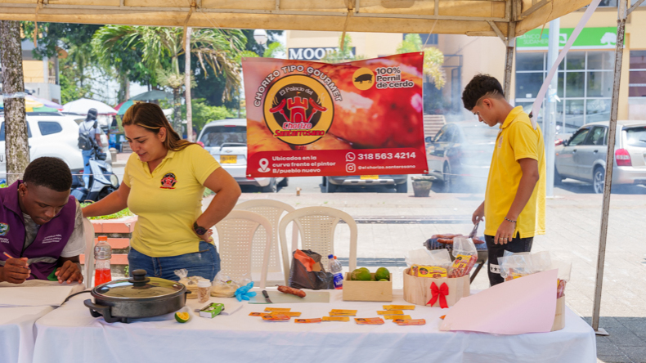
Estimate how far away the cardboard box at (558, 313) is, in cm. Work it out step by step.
Edges: (563, 295), (557, 330)
Physical size ≈ 14.1 cm
Apparent size = √((563 − 557)² + (330 − 295)²) = 36 px
Focal length ≈ 610 px
Distance = focal length × physical size ÷ apparent size = 610 × 14.1 ÷ 36 = 238.9 cm
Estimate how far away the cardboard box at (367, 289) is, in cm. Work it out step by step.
Edges: (342, 287), (392, 288)
Physical size ≈ 23.0 cm
Apparent size = √((392 − 342)² + (288 − 287)²) = 50 px
Distance = focal length × physical size ÷ apparent size = 610 × 23.0 ÷ 50 = 280.6 cm
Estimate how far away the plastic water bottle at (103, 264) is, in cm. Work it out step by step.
Edges: (102, 235), (102, 283)
Physical size ≈ 23.8 cm
Apparent size = 283 − 235 = 48 px
Distance = focal length × physical size ÷ apparent size = 610 × 23.8 ÷ 48 = 302.5 cm
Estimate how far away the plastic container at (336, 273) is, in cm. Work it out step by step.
Edges: (333, 254), (339, 288)
Physical size ≈ 20.1 cm
Apparent size = √((339 − 333)² + (288 − 254)²) = 35 px
Distance = focal length × physical size ÷ apparent size = 610 × 20.1 ÷ 35 = 350.3 cm
